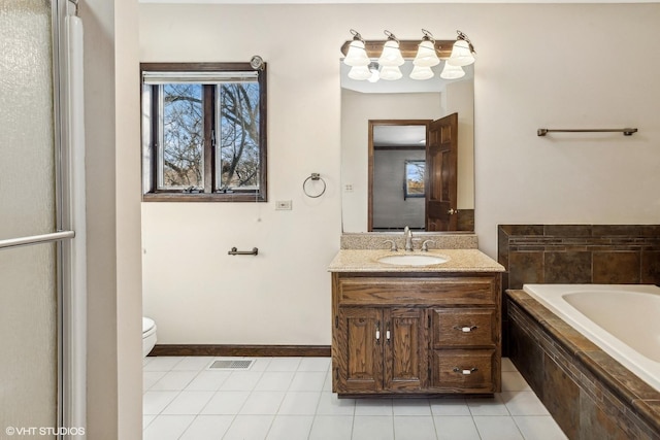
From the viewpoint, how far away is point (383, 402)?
2178 millimetres

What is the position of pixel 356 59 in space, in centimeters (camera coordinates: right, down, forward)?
(18, -108, 257)

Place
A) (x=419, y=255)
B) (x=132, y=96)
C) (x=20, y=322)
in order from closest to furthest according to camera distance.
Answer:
(x=20, y=322) → (x=132, y=96) → (x=419, y=255)

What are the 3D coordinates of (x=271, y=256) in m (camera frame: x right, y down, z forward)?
(-0.43, 0.26, 2.80)

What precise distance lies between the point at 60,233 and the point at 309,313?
207cm

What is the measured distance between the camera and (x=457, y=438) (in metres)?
1.83

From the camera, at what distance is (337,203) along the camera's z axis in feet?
9.05

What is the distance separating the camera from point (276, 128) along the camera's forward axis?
2.75 meters

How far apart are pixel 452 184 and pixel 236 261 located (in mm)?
1635

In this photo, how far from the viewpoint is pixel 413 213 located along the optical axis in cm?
269

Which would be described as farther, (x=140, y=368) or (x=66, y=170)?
(x=140, y=368)

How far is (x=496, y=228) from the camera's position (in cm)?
271

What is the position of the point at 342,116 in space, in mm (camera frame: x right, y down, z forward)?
(91, -731, 2719)

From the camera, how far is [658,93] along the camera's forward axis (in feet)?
8.56

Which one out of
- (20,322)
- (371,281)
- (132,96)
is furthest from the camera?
(371,281)

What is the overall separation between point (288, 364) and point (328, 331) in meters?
0.36

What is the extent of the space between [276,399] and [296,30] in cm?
243

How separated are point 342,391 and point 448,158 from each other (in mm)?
1655

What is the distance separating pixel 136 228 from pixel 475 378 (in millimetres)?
1875

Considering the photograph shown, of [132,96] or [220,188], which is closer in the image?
[132,96]

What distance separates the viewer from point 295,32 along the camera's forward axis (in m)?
2.71

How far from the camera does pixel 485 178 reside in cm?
269

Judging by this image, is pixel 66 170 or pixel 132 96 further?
pixel 132 96
